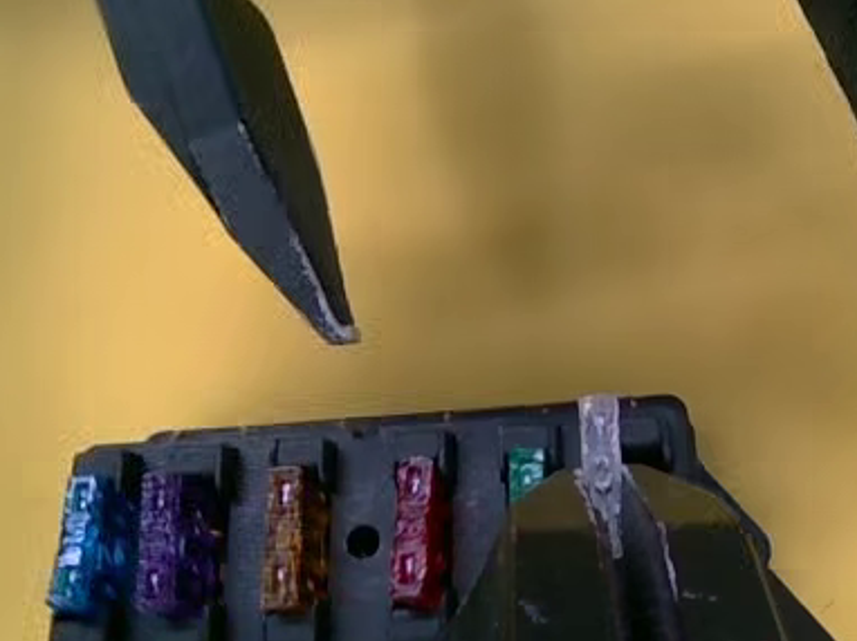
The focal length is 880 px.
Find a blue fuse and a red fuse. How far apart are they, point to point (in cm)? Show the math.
Blue fuse: pixel (93, 572), depth: about 12.7 cm
Red fuse: pixel (422, 505), depth: about 12.3 cm
Offset across the image: about 5.0 cm
Depth offset = 12.7 - 12.3 = 0.4 cm
Distance = sqrt(offset across the image^2 + depth offset^2) = sqrt(5.0^2 + 0.4^2) = 5.0 cm
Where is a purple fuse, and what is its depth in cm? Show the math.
Pixel: (182, 527)
Edge pixels: (175, 619), (185, 476)
Apparent size = sqrt((185 - 175)^2 + (619 - 476)^2) = 143 px
Real size: about 2.1 cm
Depth = focal length * real size / apparent size = 880 * 2.1 / 143 = 12.9 cm
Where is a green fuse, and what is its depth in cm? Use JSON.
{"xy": [528, 460], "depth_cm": 12.5}
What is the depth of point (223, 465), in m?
0.133
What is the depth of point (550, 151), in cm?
16.6
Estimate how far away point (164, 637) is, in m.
0.125
